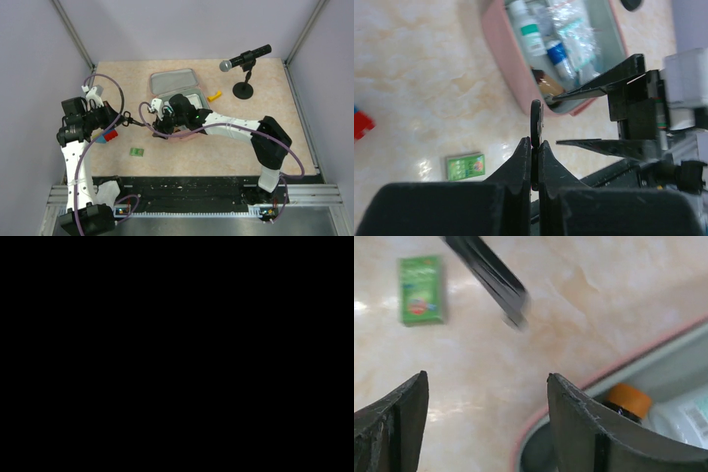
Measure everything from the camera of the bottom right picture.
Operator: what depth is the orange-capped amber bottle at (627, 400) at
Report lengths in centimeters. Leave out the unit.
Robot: 22.2
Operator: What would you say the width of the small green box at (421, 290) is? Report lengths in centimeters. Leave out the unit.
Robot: 3.9
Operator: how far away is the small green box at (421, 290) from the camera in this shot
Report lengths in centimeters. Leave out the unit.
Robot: 27.7
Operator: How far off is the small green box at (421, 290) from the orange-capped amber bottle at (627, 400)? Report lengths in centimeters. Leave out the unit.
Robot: 18.3
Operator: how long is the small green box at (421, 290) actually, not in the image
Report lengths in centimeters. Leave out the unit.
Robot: 6.0
